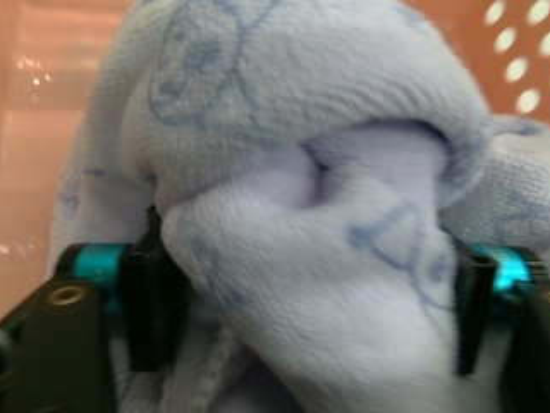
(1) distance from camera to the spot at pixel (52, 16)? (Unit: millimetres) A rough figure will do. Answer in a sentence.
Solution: From where the picture was taken, the spot at pixel (52, 16) is about 150 millimetres away.
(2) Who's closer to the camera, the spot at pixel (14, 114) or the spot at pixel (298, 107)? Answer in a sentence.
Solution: Weighing the spot at pixel (14, 114) against the spot at pixel (298, 107) for camera distance, the nearer is the spot at pixel (298, 107).
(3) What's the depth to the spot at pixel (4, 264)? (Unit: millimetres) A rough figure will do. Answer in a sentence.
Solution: Looking through the camera, the spot at pixel (4, 264) is about 117 millimetres away.
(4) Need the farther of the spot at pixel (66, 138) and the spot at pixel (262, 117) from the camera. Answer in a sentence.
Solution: Of the spot at pixel (66, 138) and the spot at pixel (262, 117), the one farther from the camera is the spot at pixel (66, 138).
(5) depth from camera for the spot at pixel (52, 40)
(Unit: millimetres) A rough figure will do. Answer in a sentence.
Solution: The estimated depth of the spot at pixel (52, 40) from the camera is 147 millimetres.
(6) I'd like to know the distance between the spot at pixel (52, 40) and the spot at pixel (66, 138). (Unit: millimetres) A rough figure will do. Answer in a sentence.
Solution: In the real scene, the spot at pixel (52, 40) and the spot at pixel (66, 138) are separated by 46 millimetres, point to point.
